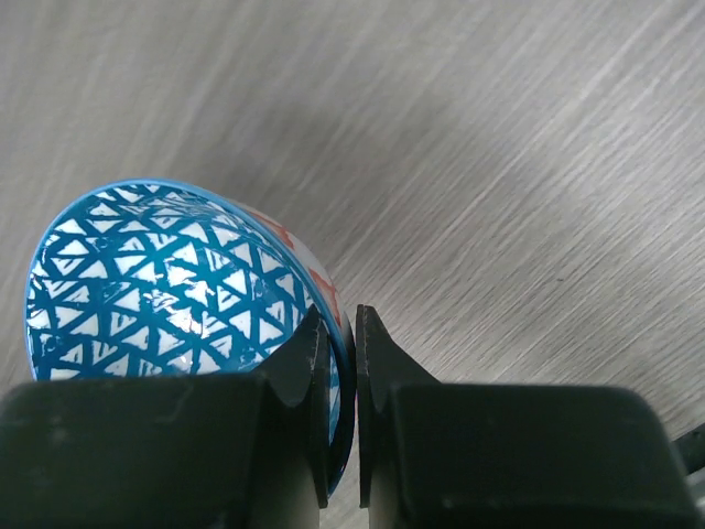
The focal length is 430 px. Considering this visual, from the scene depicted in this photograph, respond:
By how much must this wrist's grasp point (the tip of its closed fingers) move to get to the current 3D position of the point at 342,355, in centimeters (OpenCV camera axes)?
(0.0, 0.5, -4.1)

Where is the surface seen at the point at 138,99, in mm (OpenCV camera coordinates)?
(-112, -85, 223)

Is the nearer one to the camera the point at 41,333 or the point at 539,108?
the point at 41,333

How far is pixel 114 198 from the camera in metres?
0.13

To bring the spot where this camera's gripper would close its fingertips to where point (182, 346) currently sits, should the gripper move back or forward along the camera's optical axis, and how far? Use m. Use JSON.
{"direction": "forward", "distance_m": 0.019}

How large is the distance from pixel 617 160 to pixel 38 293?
0.23 meters

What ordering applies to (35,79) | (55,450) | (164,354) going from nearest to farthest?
(55,450)
(164,354)
(35,79)

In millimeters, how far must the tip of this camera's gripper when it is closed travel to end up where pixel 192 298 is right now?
62

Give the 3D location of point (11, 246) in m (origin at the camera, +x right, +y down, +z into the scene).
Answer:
(-0.221, -0.011, 0.275)

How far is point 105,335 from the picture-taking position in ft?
0.52

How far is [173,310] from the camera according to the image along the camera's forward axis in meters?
0.17

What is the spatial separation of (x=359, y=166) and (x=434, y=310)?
81 mm

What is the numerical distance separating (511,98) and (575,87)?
0.03 m

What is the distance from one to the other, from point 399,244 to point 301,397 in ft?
0.49

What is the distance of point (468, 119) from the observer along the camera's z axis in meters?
0.19

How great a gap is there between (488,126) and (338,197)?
0.08m

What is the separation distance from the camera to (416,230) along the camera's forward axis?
0.21 metres

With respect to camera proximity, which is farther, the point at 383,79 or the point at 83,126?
the point at 83,126

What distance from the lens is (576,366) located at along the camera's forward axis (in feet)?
0.69

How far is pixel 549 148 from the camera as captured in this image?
184mm

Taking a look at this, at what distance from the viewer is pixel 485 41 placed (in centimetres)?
17.8

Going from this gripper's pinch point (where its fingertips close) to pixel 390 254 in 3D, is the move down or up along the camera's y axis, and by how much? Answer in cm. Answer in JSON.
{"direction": "up", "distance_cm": 2.3}

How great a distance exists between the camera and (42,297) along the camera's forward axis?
0.467 ft

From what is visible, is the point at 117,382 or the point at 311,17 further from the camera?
the point at 311,17

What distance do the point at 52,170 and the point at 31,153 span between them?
0.051ft

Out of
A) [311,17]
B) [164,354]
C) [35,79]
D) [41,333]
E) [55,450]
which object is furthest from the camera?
[35,79]

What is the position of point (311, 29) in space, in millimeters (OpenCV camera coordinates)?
(-19, -105, 192)
